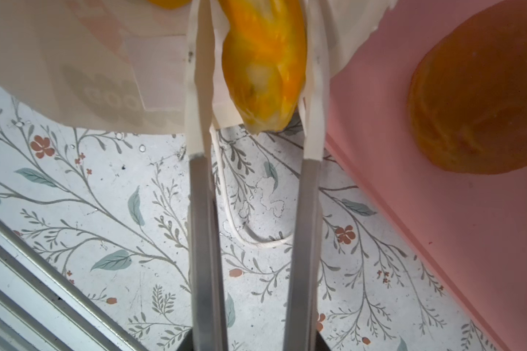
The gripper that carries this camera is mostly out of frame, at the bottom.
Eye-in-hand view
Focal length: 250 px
**I need to know whether the pink tray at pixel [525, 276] is less than 40 centimetres from the hand's fingertips. Write 1 for yes and 0 for no.**
1

